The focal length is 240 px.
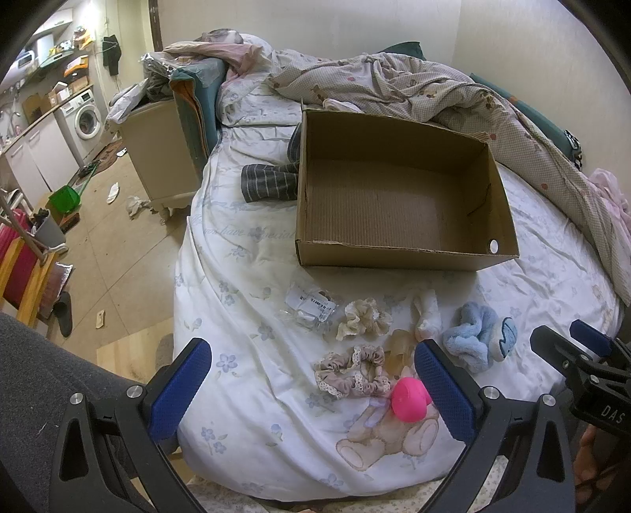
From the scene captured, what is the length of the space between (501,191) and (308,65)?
78.0 cm

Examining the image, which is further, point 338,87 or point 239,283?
point 338,87

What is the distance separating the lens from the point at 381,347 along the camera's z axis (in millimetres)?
253

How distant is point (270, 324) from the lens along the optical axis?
0.266m

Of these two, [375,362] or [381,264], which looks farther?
[381,264]

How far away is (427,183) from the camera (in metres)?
0.357

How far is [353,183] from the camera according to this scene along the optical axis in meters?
0.354

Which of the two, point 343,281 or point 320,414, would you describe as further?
point 343,281

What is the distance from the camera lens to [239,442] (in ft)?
0.617

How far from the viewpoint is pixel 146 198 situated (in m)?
1.118

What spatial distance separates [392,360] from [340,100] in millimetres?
784

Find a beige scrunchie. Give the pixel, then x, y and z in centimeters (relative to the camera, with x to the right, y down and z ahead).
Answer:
[351, 369], at (4.1, 10.6, 23.8)

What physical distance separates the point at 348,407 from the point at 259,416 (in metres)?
0.090

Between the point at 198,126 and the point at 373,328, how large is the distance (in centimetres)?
58.0

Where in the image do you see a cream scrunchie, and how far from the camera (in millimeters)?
(365, 318), 245 millimeters

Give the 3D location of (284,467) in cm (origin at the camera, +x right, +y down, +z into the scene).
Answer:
(-2.8, 19.2, 17.6)

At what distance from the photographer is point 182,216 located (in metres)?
1.031

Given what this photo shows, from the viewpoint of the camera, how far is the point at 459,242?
0.335 m

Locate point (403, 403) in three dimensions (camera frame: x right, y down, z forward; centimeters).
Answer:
(8.6, 12.8, 19.4)
